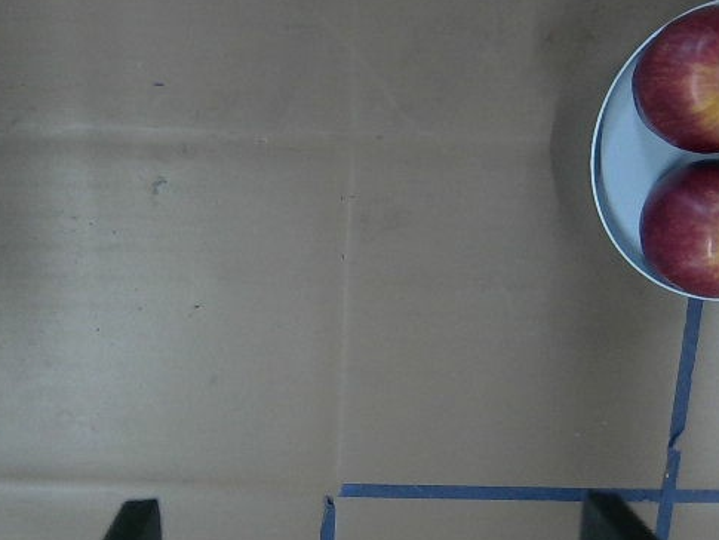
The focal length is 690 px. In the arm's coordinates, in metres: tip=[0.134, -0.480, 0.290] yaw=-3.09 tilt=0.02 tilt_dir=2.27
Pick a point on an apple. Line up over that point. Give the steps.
Apple: at (709, 77)
Going straight down, the gripper lands at: (330, 296)
Gap right in the picture ≈ 0.199 m
Gap up in the picture ≈ 0.123 m
Picture right, in the arm's axes = (cos(yaw), sin(yaw)) = (cos(-3.09), sin(-3.09)) = (-0.999, -0.052)
Picture up, in the arm's axes = (-sin(yaw), cos(yaw)) = (0.052, -0.999)
Move = gap right × picture right + gap up × picture up = 0.199 × (-0.999, -0.052) + 0.123 × (0.052, -0.999) = (-0.192, -0.133) m
Target = tip + move = (0.134, -0.480) + (-0.192, -0.133) = (-0.058, -0.613) m
Distance to move = √((-0.192)² + (-0.133)²) = 0.234 m
Lined up to begin with (within 0.02 m)? 0.234 ≥ 0.02, so no
